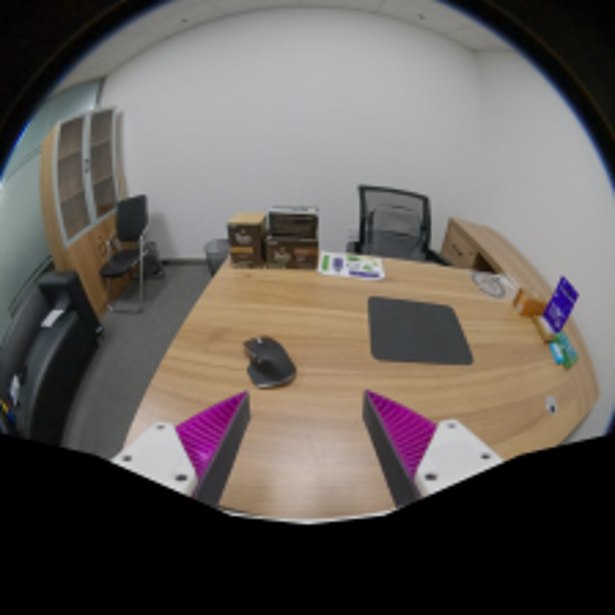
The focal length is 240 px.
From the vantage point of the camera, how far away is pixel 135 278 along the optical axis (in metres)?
1.96

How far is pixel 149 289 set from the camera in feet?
6.02

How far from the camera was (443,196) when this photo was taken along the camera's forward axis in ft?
5.14

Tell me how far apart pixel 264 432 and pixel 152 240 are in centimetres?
241.4

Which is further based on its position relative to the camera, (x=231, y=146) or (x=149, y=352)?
(x=231, y=146)

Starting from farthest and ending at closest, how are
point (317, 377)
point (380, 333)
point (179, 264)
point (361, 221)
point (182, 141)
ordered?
point (179, 264) > point (182, 141) > point (361, 221) > point (380, 333) > point (317, 377)

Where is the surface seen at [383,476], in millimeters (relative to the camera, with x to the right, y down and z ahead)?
(112, 253, 277)

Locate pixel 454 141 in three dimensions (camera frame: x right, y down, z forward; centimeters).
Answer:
(114.9, -129.4, 125.3)

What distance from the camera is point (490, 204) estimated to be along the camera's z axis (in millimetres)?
1365

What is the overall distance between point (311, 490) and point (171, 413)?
0.26 m

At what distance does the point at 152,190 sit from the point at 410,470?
2475 millimetres

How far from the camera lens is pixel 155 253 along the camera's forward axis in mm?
1829

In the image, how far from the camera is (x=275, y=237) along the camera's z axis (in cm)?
64.6

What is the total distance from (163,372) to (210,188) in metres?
1.79

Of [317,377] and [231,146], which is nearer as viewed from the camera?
[317,377]

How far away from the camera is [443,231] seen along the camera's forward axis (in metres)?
1.75

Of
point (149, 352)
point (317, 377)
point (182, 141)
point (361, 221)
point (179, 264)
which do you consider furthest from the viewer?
point (179, 264)

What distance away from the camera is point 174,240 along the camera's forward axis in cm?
200.8

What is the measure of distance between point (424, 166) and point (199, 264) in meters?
2.17

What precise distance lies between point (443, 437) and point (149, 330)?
5.977 feet

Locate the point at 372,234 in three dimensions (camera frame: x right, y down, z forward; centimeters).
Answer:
(30.4, -34.0, 107.9)

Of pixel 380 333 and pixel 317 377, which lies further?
pixel 380 333

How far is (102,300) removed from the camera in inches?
59.81
